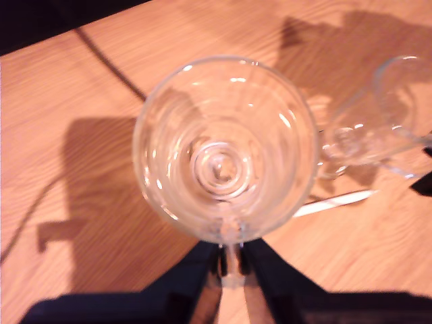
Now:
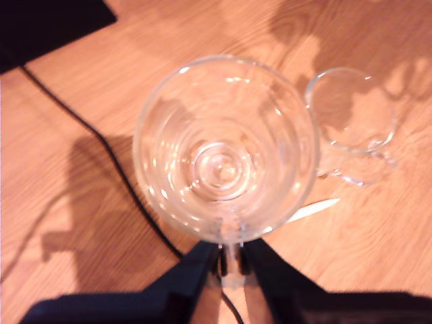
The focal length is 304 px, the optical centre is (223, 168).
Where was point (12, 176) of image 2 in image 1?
[64, 137]
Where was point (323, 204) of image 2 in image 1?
[361, 195]
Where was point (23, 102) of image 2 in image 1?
[76, 65]
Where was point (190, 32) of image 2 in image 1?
[241, 10]
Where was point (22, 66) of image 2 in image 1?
[77, 29]
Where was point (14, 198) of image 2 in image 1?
[65, 159]
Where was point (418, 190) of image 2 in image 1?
out of view
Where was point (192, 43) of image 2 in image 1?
[242, 21]
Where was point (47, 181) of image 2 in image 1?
[97, 145]
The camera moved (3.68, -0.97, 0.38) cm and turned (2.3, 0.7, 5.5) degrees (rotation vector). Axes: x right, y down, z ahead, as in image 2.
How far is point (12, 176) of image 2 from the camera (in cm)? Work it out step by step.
In image 1: (64, 137)
Lens distortion: small
With the camera's turn undone = (64, 137) rotated by (-2.3, -0.7, -5.5) degrees = (58, 165)
Shift in x = 58 - 12 = 46 px
Pixels from centre = 58 - 223 = -165 px
Depth = (focal length * move right - pixels from centre * move ahead) / shift = (304 * 3.68 - (-165) * 0.38) / 46 = (1118.72 - (-62.7)) / 46 = 1181.42 / 46 = 25.7 cm
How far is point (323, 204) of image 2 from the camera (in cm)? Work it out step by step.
In image 1: (361, 195)
Lens distortion: small
With the camera's turn undone = (361, 195) rotated by (-2.3, -0.7, -5.5) degrees = (360, 194)
Shift in x = 360 - 323 = 37 px
Pixels from centre = 360 - 223 = 137 px
Depth = (focal length * move right - pixels from centre * move ahead) / shift = (304 * 3.68 - 137 * 0.38) / 37 = (1118.72 - 52.06) / 37 = 1066.66 / 37 = 28.8 cm
